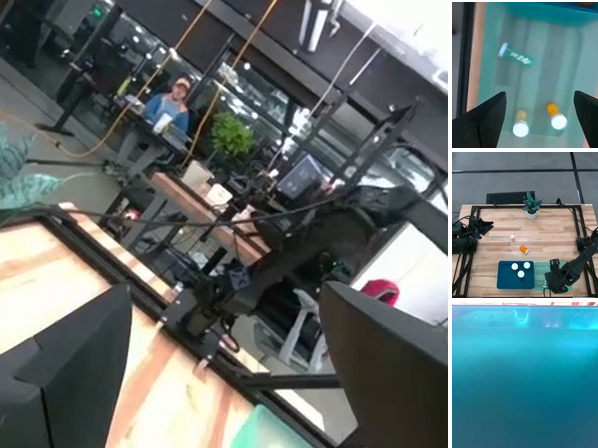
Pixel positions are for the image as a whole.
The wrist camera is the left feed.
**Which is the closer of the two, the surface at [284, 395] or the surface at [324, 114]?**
the surface at [284, 395]

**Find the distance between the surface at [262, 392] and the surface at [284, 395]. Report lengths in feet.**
0.3 ft

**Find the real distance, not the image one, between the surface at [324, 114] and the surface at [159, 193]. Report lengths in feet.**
9.3 ft

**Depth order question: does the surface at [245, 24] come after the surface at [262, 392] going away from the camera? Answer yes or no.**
yes

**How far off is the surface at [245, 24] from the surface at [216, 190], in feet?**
8.8 ft

